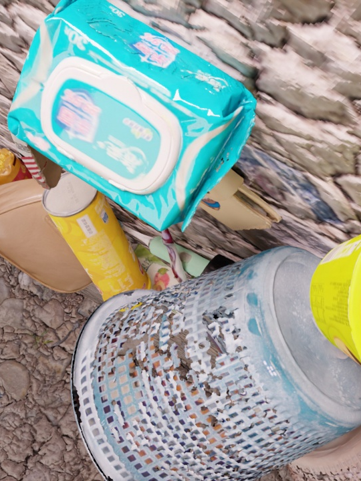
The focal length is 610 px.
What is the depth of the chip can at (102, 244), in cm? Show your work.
Edge pixels: (63, 173), (138, 289)
True size parallel to the image plane: about 17.5 cm
Apparent size = sqrt((138 - 63)^2 + (289 - 173)^2) = 138 px
Distance = focal length * true size / apparent size = 610 * 17.5 / 138 = 77.4 cm
